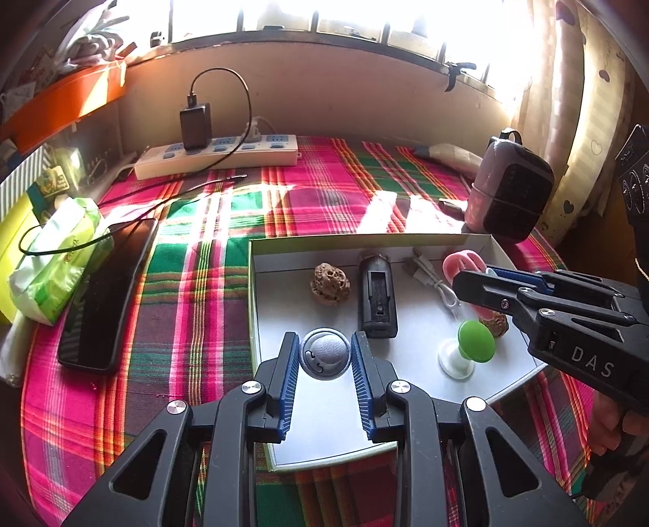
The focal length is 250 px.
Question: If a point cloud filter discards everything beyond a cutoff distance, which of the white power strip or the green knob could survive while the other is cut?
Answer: The green knob

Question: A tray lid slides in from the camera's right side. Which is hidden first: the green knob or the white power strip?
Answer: The green knob

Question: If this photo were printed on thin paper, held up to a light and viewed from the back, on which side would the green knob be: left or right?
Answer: Left

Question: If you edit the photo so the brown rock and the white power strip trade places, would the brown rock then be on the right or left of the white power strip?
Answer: Left

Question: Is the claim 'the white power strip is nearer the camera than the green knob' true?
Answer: No

